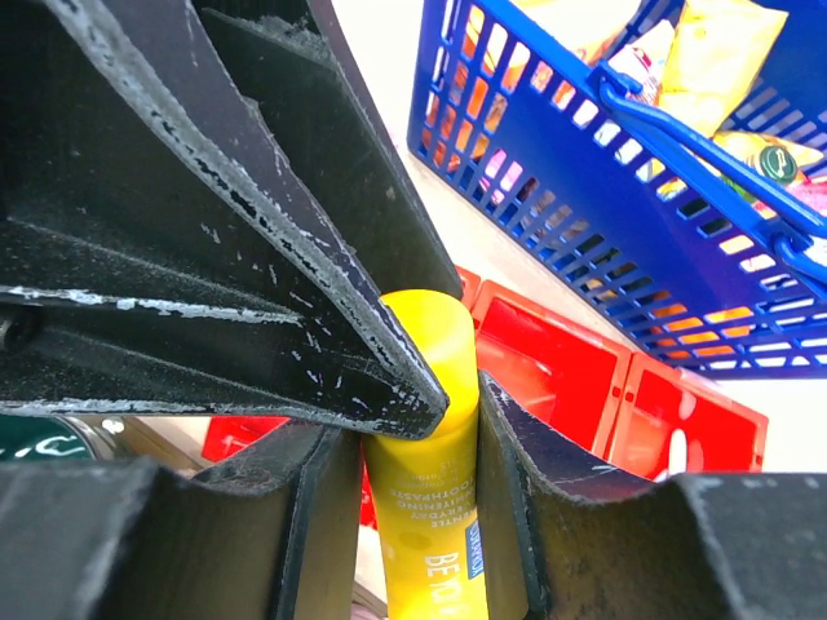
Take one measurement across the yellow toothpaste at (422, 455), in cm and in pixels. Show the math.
Actual size ≈ 2.6 cm
Edge pixels: (365, 458), (476, 453)
Apparent size = √((476 − 365)² + (458 − 453)²) = 111 px
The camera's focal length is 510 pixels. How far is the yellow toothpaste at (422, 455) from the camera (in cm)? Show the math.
Depth = focal length × actual size ÷ apparent size = 510 × 2.6 ÷ 111 = 11.9 cm
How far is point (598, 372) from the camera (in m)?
0.371
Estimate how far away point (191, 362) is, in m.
0.088
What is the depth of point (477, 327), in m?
0.343
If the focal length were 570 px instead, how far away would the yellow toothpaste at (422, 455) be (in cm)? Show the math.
Depth = focal length × actual size ÷ apparent size = 570 × 2.6 ÷ 111 = 13.4 cm
